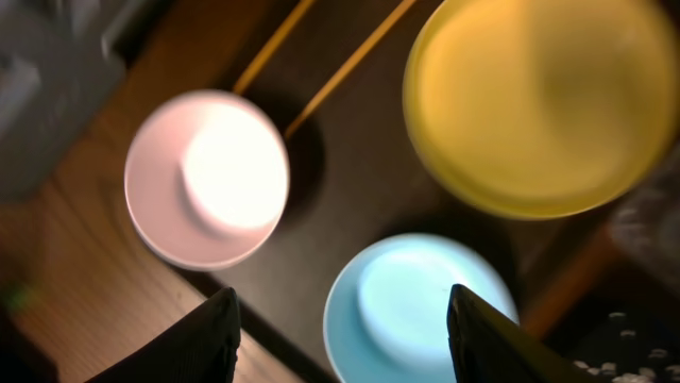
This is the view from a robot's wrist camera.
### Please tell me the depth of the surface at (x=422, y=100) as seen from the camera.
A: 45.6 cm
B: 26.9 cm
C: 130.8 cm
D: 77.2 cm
B

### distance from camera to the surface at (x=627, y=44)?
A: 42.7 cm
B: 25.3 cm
B

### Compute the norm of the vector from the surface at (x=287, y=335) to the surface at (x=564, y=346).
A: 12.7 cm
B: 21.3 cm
B

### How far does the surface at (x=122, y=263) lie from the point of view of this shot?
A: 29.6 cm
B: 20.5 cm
A

